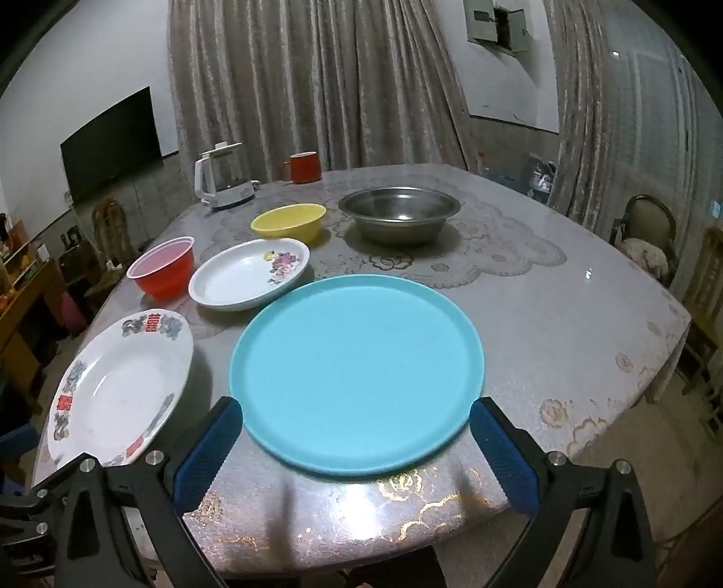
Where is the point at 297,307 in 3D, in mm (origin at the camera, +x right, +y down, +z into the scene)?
(-57, -9, 272)

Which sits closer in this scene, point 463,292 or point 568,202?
point 463,292

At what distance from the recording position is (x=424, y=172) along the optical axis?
2.530 feet

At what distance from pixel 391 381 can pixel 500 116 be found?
2767mm

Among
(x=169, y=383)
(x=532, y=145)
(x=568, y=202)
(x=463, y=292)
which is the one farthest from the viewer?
(x=532, y=145)

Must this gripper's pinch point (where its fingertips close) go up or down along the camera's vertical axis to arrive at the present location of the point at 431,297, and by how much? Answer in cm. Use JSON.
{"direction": "up", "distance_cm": 5.5}

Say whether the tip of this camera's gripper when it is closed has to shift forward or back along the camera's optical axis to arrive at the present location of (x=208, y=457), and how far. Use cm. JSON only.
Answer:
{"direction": "back", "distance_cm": 5.5}

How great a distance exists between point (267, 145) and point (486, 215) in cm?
167.2

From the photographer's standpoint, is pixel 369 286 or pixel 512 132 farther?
pixel 512 132

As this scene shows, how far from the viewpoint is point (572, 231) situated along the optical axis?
1.348ft

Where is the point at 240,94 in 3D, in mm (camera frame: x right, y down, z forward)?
(-754, -1455, 1278)

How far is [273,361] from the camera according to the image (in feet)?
0.736

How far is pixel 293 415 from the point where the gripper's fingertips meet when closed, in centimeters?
8.1

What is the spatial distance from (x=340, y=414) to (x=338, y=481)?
0.048 metres

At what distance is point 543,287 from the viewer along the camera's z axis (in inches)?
11.03

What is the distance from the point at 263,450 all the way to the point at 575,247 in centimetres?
52.8

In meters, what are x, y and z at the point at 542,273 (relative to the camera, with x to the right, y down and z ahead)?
(0.244, -0.056, 0.303)

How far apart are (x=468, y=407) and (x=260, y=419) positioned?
145 millimetres

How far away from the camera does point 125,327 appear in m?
0.230

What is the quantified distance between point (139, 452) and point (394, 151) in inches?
82.42

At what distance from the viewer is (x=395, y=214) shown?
1.381 ft

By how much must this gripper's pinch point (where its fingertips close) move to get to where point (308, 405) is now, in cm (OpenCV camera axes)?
(-3.5, 2.8, 6.5)

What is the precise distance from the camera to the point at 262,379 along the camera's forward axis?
0.210m

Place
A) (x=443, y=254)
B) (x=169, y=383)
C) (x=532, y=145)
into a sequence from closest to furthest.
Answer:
1. (x=169, y=383)
2. (x=443, y=254)
3. (x=532, y=145)

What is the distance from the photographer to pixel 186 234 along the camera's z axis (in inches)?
21.02

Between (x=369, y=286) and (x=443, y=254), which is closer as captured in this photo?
(x=369, y=286)

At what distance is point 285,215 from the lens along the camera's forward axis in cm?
43.5
